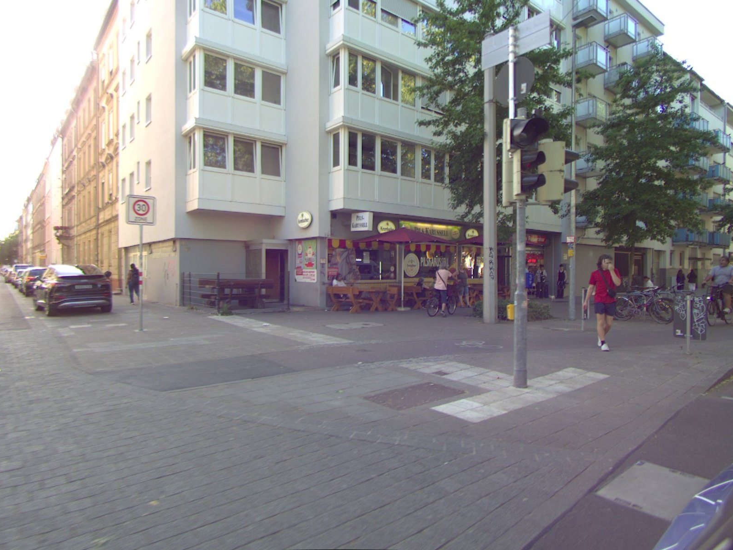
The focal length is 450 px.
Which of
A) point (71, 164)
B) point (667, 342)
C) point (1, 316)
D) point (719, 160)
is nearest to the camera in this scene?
point (667, 342)

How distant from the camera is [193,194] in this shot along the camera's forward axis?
15.8m

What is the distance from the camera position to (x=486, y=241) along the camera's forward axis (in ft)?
42.2

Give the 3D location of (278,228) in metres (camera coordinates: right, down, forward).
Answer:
(-3.54, -1.79, 18.01)

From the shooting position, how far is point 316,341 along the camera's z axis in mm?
8945

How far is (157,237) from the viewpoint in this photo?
1765 cm

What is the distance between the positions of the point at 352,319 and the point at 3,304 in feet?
48.9

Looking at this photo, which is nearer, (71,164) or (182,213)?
(182,213)

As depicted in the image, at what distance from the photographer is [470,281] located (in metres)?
21.6

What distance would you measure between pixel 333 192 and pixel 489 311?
21.8 ft

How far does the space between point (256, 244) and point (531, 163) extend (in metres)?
13.0

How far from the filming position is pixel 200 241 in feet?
55.2

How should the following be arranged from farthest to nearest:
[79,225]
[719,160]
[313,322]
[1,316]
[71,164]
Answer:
[719,160], [71,164], [79,225], [1,316], [313,322]

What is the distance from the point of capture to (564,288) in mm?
24653

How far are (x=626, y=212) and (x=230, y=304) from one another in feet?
51.2

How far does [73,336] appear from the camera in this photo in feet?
30.9

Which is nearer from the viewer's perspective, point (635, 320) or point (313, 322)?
point (313, 322)

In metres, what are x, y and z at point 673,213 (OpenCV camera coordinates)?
(11.90, -2.31, 18.29)

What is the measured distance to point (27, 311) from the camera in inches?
591

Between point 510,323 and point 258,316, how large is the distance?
6.97 metres

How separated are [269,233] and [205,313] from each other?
5.48m

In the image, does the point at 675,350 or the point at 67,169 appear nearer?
the point at 675,350

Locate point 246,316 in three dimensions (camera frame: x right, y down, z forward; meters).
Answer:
(-3.55, 1.17, 13.24)
